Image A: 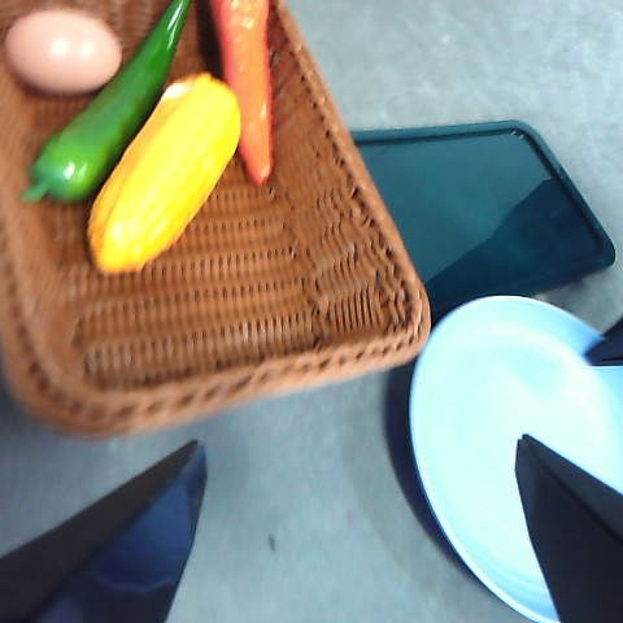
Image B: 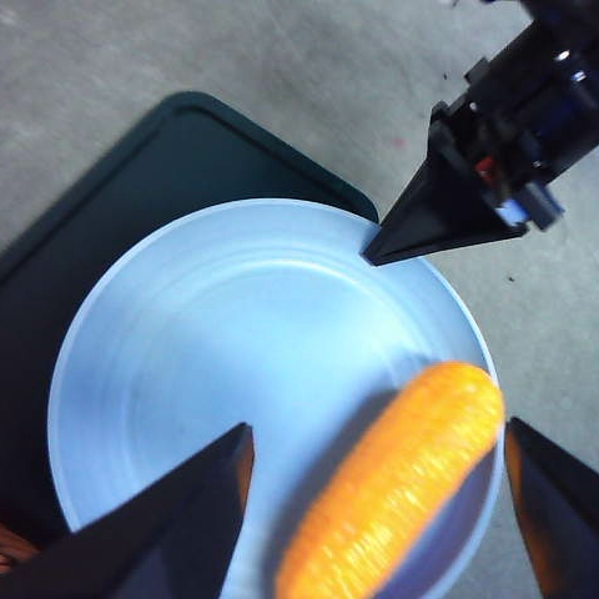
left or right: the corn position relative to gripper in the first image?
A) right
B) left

B) left

